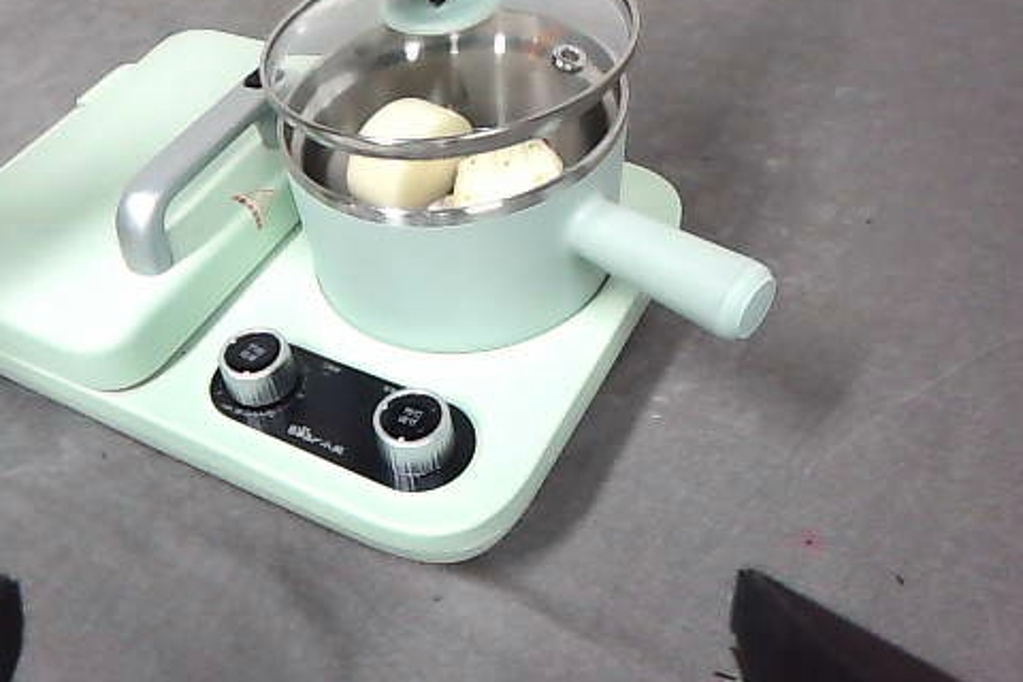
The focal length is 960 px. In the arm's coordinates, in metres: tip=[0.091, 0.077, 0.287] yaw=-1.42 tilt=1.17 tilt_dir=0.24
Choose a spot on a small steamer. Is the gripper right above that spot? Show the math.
Small steamer: pixel (457, 271)
Where the gripper would land: below the picture
Gap right in the picture ≈ 0.004 m
Gap up in the picture ≈ 0.253 m
Picture right, in the arm's axes = (cos(yaw), sin(yaw)) = (cos(-1.42), sin(-1.42)) = (0.150, -0.989)
Picture up, in the arm's axes = (-sin(yaw), cos(yaw)) = (0.989, 0.150)
Move = gap right * picture right + gap up * picture up = 0.004 * (0.150, -0.989) + 0.253 * (0.989, 0.150) = (0.251, 0.034) m
Goal = tip + move = (0.091, 0.077) + (0.251, 0.034) = (0.342, 0.111) m
Distance to move = sqrt(0.251^2 + 0.034^2) = 0.253 m
Lined up (within 0.02 m)? 0.253 >= 0.02, so no
